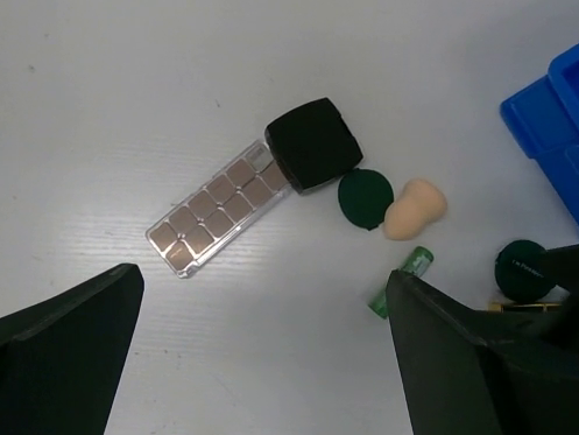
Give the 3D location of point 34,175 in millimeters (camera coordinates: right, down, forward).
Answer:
(-221, -36, 390)

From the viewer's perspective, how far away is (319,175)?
0.373 meters

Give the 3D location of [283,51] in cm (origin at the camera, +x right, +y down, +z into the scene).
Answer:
(-0.5, -14.7, 40.9)

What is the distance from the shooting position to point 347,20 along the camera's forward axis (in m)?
0.415

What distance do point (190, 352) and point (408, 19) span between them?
13.82 inches

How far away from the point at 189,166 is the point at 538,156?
30.2 cm

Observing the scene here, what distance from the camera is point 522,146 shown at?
40.6 cm

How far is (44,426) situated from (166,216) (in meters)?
0.300

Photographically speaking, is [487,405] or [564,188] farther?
[564,188]

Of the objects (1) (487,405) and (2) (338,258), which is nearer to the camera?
(1) (487,405)

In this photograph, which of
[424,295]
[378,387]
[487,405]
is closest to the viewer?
[487,405]

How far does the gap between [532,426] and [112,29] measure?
1.437 feet

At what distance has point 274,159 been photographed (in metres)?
0.386

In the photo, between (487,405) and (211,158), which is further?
(211,158)

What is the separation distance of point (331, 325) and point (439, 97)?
22.3 cm

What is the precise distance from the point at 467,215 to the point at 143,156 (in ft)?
0.938

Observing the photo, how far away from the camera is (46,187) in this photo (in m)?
0.389

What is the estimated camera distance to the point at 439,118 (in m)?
0.409

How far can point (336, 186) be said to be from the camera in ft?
1.309

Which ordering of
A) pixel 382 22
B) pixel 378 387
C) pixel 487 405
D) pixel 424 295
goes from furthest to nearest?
pixel 382 22
pixel 378 387
pixel 424 295
pixel 487 405

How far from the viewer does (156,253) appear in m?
0.387

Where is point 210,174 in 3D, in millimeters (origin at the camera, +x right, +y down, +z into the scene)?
(-69, -37, 395)

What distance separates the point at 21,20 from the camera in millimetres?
403
